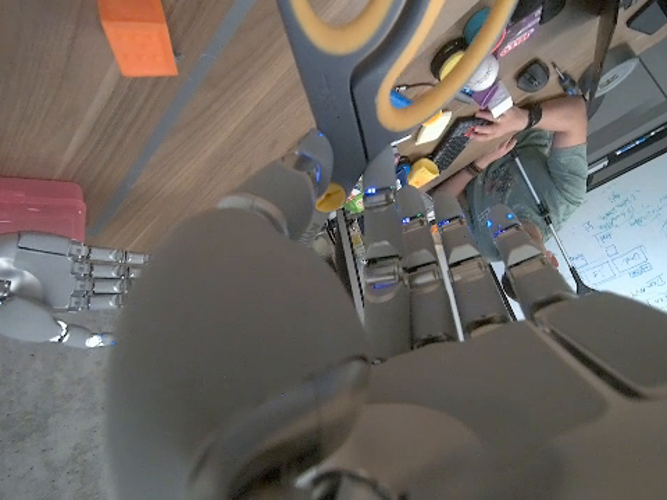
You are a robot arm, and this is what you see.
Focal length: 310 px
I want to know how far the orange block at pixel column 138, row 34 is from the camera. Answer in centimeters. 32.4 centimeters.
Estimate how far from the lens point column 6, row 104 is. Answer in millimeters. 396 millimeters.
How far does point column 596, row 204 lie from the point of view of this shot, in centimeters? 151.2 centimeters.
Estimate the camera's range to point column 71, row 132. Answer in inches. 17.8 inches.
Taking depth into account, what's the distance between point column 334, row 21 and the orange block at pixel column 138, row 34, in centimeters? 23.8 centimeters.
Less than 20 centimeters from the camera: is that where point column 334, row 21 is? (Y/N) N.
